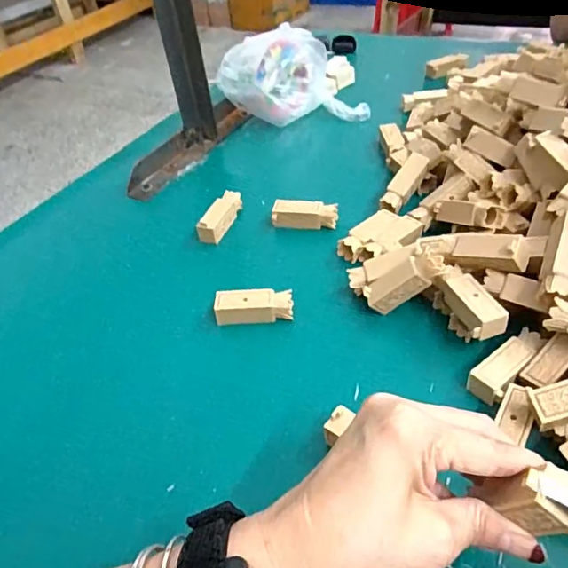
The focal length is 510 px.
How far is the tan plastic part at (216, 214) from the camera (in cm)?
50.9
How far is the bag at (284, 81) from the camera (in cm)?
65.3
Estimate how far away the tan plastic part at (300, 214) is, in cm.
49.7
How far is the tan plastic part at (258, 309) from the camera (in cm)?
41.0
